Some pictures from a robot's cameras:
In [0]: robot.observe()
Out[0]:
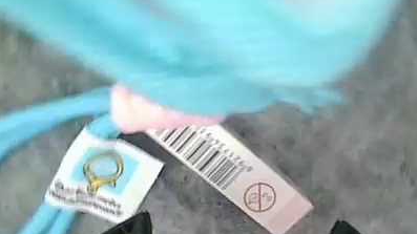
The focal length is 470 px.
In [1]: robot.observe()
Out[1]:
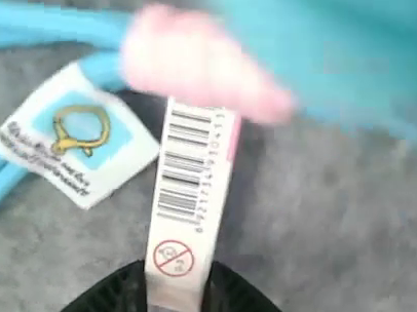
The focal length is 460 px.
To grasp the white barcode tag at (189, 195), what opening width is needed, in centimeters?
1.7
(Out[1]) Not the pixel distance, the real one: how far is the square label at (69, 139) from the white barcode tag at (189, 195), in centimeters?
3.0
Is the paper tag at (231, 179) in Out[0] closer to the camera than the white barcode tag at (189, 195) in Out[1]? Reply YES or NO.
NO
